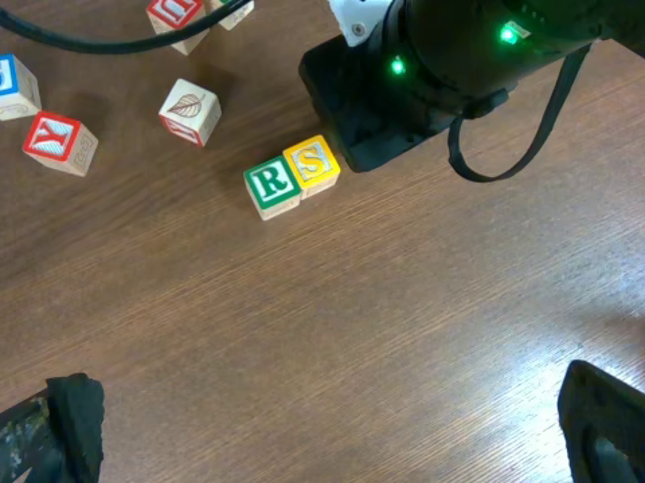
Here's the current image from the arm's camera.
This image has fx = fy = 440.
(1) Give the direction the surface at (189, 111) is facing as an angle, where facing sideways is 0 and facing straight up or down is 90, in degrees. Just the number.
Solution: 89
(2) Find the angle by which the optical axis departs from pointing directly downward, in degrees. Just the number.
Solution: 11
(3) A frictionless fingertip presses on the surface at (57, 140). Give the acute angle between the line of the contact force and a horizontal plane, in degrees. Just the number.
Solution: 89
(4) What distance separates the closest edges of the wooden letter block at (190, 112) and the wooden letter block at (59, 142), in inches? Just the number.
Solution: 2
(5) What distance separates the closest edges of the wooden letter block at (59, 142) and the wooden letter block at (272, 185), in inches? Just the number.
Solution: 4
